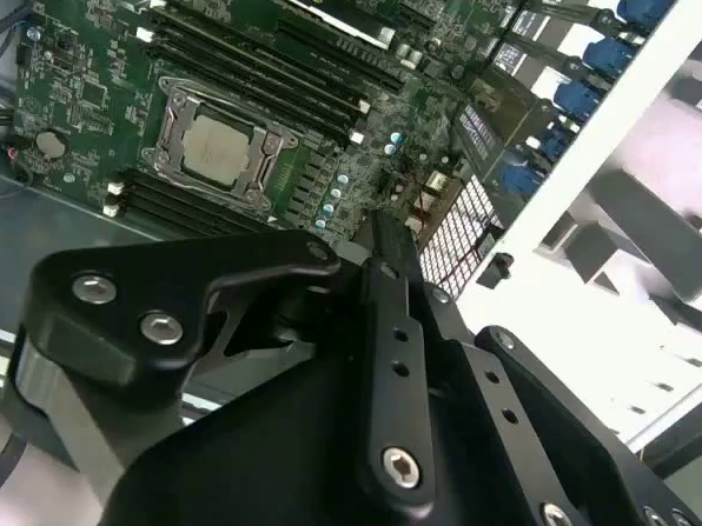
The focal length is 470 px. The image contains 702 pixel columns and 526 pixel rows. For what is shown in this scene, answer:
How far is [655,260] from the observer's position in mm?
286

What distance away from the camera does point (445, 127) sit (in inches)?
12.99

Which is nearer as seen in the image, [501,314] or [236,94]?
[236,94]

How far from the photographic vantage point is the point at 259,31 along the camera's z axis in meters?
0.301

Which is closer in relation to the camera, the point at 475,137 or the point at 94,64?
the point at 475,137

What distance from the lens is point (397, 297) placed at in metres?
0.113

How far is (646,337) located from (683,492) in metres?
1.733

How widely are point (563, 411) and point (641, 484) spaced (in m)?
0.019

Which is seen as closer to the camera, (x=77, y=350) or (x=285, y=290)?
(x=77, y=350)

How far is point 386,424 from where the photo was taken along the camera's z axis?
0.234 ft

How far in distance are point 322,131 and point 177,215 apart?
0.451 feet

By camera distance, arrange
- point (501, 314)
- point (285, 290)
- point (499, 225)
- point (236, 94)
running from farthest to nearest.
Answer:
point (501, 314) > point (236, 94) > point (499, 225) > point (285, 290)

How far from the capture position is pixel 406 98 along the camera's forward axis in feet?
1.050

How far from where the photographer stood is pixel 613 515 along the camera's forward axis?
0.081 metres

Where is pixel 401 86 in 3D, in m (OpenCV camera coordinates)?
(0.033, -0.118, 0.310)

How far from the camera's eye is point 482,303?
8.82 inches

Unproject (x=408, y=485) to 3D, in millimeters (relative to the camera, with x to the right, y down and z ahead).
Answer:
(8, 31, 64)

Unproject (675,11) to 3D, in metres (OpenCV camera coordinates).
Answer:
(0.110, -0.086, 0.157)

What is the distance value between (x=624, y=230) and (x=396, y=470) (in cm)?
32.3

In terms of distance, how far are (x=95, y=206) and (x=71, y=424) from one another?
1.142 feet

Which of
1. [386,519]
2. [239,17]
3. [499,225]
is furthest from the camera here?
[239,17]

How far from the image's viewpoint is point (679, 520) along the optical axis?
3.18 inches

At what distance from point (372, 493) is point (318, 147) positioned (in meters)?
0.304
